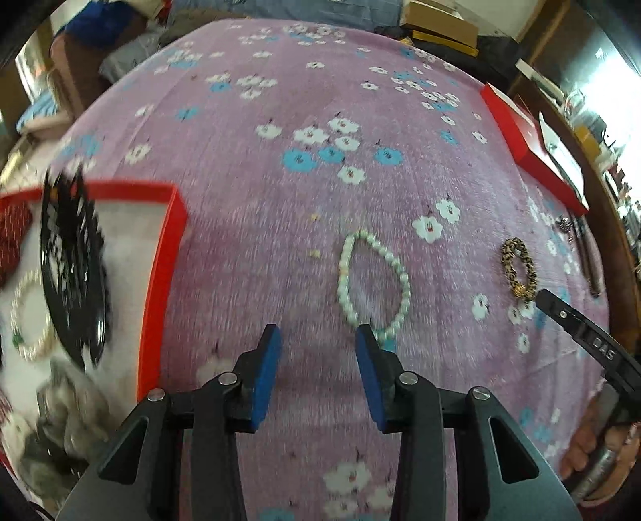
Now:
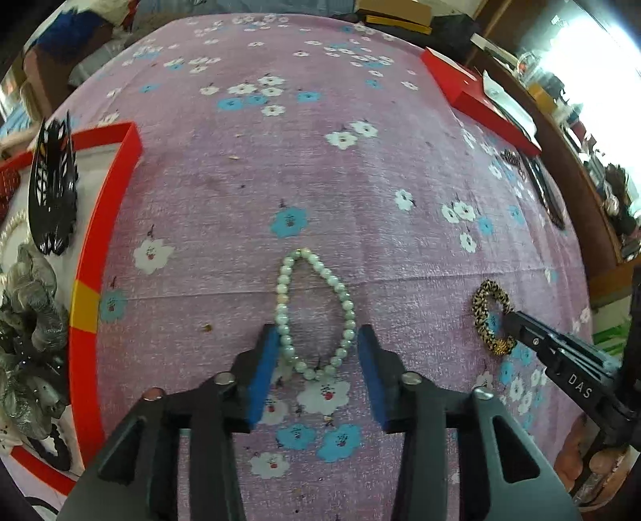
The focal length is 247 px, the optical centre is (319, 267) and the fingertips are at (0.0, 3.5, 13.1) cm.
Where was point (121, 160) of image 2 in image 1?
[166, 243]
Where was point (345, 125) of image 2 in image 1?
[431, 206]
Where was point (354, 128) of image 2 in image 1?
[439, 211]
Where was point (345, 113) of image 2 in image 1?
[428, 186]
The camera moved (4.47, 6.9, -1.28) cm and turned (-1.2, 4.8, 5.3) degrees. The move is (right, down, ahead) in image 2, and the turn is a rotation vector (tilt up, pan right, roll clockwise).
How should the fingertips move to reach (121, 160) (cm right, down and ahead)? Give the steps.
In image 1: (166, 243)
Lens distortion: too large to triangulate
Depth by eye ≈ 11.6 cm
Right of the camera ≈ -13.5 cm
Down from the camera ≈ -7.4 cm
Offset = (right, down, depth) − fingertips = (-13.5, -7.4, 11.6) − (0.0, 3.5, 13.1) = (-13.5, -10.9, -1.5) cm
Between the fingers? no
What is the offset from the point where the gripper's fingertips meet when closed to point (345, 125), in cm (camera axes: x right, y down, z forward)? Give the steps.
In image 1: (431, 206)
Lens distortion: too large to triangulate
Depth by eye ≈ 19.8 cm
Right of the camera ≈ 2.4 cm
Down from the camera ≈ -13.0 cm
Offset = (right, down, depth) − fingertips = (2.4, -13.0, 19.8) − (0.0, 3.5, 13.1) = (2.4, -16.5, 6.7) cm
Between the fingers? no
